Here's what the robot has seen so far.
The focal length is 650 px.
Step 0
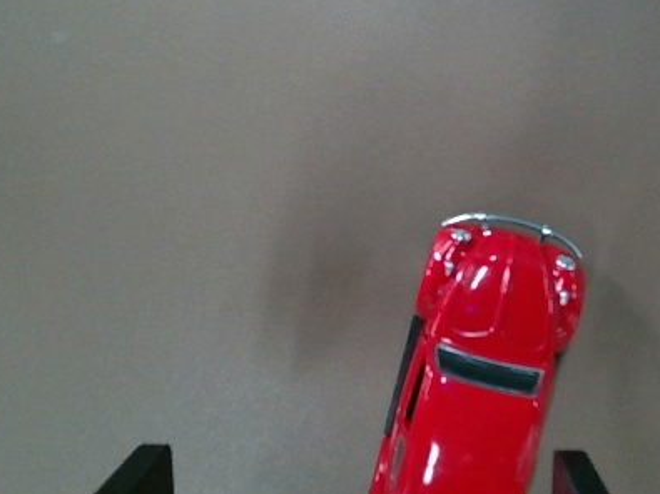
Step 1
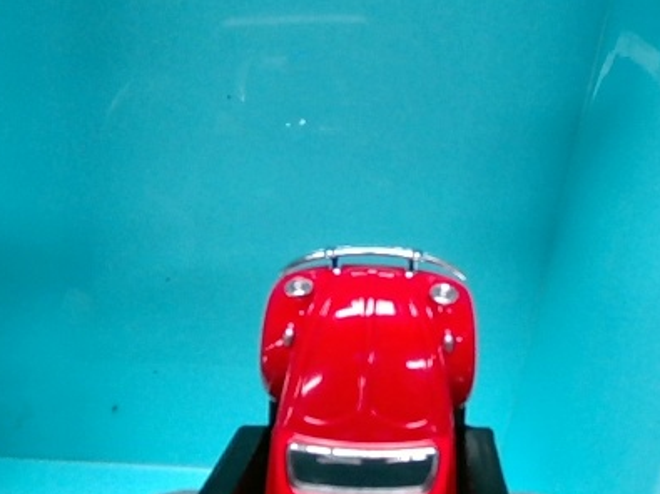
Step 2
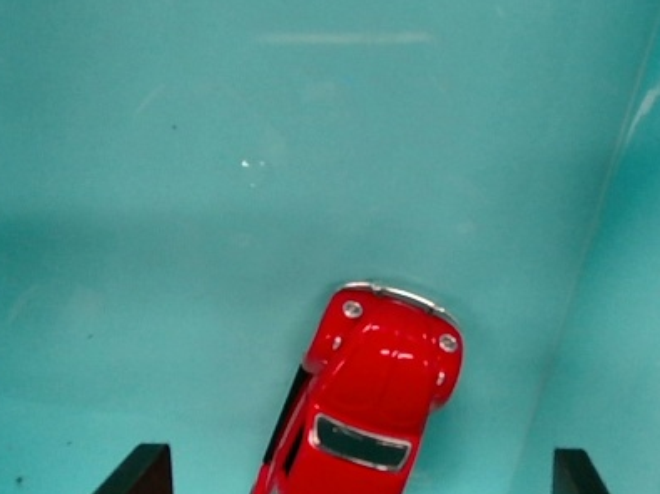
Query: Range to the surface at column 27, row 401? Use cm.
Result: 23.0 centimetres
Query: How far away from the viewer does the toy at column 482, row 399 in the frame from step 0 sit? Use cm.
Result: 15.8 centimetres
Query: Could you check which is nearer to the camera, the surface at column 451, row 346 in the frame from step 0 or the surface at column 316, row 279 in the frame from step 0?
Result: the surface at column 451, row 346 in the frame from step 0
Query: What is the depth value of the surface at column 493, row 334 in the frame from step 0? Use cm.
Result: 15.9 centimetres
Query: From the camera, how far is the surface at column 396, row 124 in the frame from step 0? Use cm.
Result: 18.9 centimetres
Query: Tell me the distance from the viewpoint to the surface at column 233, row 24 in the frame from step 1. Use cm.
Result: 22.9 centimetres
